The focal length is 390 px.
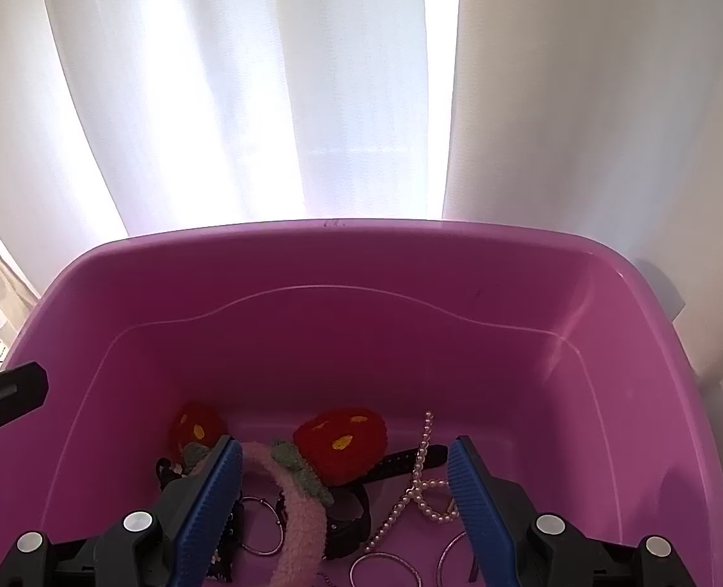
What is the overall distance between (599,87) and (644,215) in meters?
0.080

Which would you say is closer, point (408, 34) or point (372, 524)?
point (408, 34)

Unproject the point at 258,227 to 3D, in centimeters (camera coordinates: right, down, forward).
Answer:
(-5.5, -3.7, 20.8)

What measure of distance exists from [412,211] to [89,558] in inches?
8.88

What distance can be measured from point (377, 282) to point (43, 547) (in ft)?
0.643

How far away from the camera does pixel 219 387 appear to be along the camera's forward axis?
0.961ft

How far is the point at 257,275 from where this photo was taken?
0.222 meters

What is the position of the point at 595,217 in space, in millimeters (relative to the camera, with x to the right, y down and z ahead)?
(128, -46, 186)

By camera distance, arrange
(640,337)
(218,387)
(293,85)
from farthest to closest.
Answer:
(218,387) → (293,85) → (640,337)

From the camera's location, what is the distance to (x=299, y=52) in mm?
172

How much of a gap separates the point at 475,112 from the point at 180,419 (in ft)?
1.008

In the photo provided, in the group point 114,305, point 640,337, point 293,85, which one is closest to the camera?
point 640,337

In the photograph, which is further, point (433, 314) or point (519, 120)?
point (433, 314)

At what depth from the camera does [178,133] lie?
0.231m

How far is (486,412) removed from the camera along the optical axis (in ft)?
0.946

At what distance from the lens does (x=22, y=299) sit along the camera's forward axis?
286 mm

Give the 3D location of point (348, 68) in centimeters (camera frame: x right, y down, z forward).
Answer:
(-0.5, -11.4, 17.5)

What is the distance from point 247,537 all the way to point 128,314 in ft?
0.619

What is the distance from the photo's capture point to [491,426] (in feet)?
0.968

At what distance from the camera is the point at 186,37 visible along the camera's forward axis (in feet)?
0.598

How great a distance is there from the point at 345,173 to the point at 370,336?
10.1 centimetres

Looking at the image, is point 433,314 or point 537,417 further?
point 537,417

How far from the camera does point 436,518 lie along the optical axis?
0.811 feet
